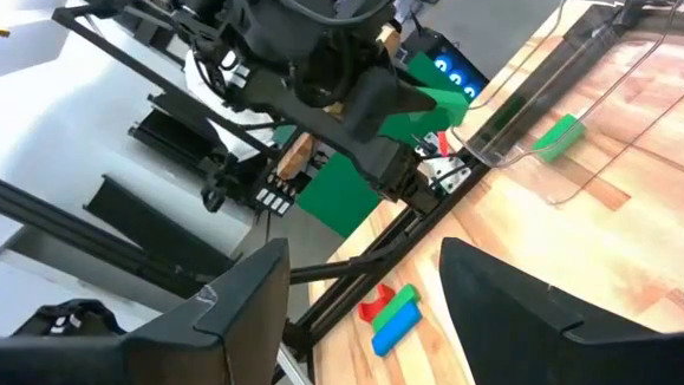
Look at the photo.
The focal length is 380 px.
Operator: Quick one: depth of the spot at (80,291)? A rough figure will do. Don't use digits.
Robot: twelve feet
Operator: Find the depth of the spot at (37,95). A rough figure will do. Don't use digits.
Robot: twelve feet
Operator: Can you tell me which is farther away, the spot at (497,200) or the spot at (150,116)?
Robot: the spot at (150,116)
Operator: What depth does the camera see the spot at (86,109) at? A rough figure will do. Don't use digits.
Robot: twelve feet
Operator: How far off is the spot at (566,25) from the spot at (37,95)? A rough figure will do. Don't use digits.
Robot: fifteen feet
